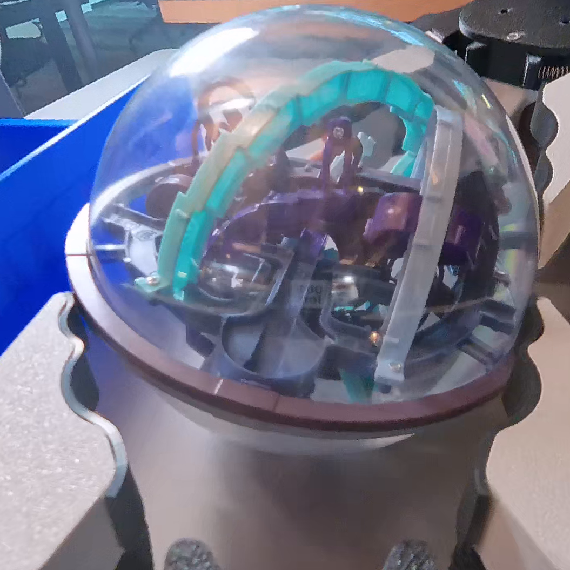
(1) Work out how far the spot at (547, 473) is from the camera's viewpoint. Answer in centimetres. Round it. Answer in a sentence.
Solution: The distance from the camera to the spot at (547, 473) is 7 centimetres.
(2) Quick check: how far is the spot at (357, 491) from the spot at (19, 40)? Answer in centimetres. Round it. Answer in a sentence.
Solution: The distance separating the spot at (357, 491) and the spot at (19, 40) is roughly 247 centimetres.
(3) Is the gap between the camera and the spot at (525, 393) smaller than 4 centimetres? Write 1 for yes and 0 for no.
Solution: 0
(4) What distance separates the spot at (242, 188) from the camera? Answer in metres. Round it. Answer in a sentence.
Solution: Relative to the camera, the spot at (242, 188) sits at a depth of 0.11 metres.
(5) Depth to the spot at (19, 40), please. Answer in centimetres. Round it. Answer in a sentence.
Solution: Looking through the camera, the spot at (19, 40) is about 204 centimetres away.
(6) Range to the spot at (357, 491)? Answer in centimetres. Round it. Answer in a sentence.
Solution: From the viewpoint of this photo, the spot at (357, 491) is 17 centimetres away.
